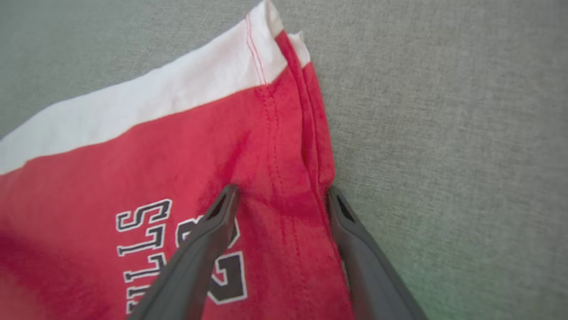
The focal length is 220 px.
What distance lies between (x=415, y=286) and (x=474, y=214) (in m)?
0.040

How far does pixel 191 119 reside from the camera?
11.6 cm

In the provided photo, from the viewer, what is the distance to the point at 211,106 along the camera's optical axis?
0.115 metres

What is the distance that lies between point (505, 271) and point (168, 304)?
125mm

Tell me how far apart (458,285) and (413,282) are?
0.059 feet

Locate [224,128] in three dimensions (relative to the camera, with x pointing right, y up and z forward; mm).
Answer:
(-30, 16, 113)

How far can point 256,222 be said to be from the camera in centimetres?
9.9

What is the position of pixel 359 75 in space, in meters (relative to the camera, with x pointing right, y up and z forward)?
(0.041, 0.044, 0.116)

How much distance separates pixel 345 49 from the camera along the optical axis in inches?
4.78

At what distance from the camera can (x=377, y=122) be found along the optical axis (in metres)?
0.108

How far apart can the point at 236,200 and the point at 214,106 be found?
5.1 cm

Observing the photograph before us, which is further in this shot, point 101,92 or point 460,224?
point 101,92

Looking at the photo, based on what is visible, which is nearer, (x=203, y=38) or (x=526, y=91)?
(x=526, y=91)

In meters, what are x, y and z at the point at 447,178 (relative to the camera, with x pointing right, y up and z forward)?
(0.073, -0.008, 0.097)

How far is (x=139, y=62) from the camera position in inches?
6.25

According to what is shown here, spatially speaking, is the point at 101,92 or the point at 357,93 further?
the point at 101,92

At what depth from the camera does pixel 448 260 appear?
9.1 centimetres

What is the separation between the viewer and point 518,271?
0.084m

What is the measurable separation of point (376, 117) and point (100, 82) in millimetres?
202

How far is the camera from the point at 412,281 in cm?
9.2
